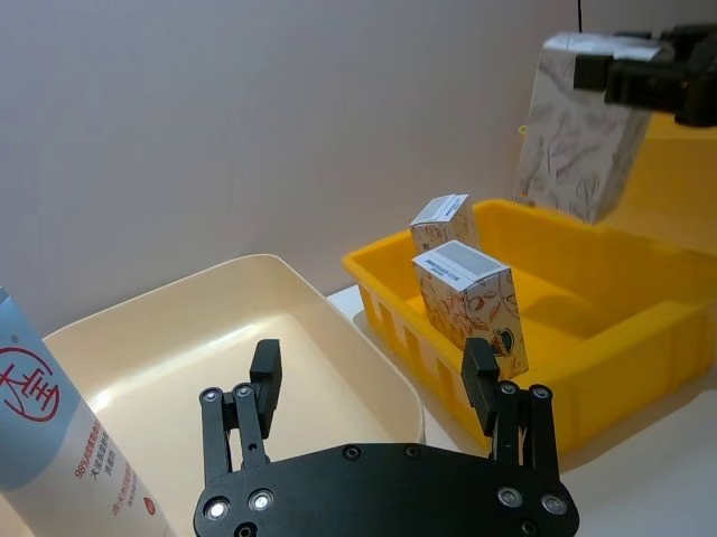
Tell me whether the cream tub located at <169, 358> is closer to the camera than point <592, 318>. No
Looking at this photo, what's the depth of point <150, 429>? Maybe 0.371 meters.
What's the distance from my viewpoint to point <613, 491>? I'd estimate 0.229 meters.
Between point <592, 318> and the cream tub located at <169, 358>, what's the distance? Just about 0.396 meters.
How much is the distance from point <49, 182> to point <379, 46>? It comes to 0.337 meters.
